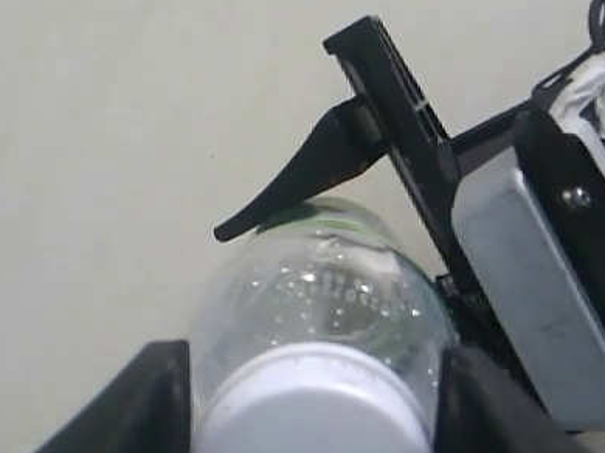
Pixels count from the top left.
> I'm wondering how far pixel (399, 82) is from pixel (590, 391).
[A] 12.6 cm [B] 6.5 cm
[A]
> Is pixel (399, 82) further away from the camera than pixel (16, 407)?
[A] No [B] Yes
[A]
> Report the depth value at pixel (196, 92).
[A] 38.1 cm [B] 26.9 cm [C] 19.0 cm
[A]
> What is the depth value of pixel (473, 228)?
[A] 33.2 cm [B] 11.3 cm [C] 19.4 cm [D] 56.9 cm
[C]
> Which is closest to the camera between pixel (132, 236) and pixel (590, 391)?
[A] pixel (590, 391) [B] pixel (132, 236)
[A]
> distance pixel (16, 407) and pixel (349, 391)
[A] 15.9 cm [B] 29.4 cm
[B]
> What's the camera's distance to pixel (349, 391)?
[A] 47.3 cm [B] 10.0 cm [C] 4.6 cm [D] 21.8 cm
[B]
